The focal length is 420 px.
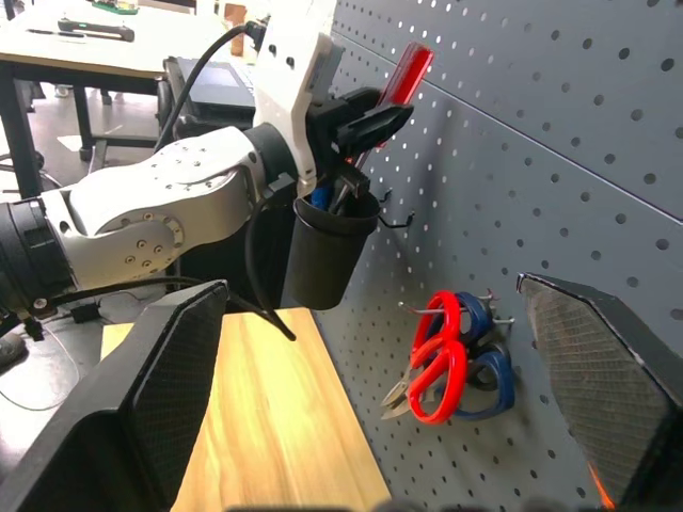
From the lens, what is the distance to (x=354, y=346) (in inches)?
20.32

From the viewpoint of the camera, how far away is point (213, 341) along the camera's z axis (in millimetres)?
95

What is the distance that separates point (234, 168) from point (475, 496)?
29.8 centimetres

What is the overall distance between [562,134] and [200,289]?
233 mm

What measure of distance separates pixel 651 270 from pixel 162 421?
0.743 ft

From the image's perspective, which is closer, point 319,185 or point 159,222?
point 159,222

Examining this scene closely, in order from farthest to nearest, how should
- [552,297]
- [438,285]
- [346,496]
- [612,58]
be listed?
[346,496]
[438,285]
[612,58]
[552,297]

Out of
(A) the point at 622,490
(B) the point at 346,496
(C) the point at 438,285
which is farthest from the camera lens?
(B) the point at 346,496

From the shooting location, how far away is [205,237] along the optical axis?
0.266 m

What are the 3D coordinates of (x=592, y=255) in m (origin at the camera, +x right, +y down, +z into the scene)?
(0.142, 0.000, 0.229)

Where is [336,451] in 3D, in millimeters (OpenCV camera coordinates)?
(1, 220, 466)

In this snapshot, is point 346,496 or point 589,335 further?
point 346,496

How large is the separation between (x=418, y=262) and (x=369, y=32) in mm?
245

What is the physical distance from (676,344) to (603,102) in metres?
0.126

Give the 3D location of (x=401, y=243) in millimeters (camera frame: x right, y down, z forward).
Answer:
(64, -11, 409)

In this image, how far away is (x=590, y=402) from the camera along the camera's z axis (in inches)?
3.02

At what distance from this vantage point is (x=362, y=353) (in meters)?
0.499

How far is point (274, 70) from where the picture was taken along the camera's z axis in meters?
0.250

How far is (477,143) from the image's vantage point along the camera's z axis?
0.305m

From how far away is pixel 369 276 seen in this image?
0.473 metres

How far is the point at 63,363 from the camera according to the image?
4.232 feet

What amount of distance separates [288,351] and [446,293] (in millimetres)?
345
